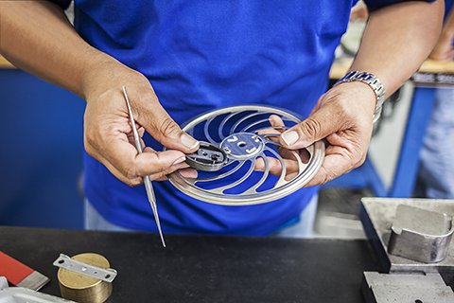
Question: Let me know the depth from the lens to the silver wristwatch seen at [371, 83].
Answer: 53.0 cm

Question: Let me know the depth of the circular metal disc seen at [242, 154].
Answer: 48.3 cm

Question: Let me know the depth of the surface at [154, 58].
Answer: 50.8 cm

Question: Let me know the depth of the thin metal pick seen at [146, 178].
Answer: 43.9 cm

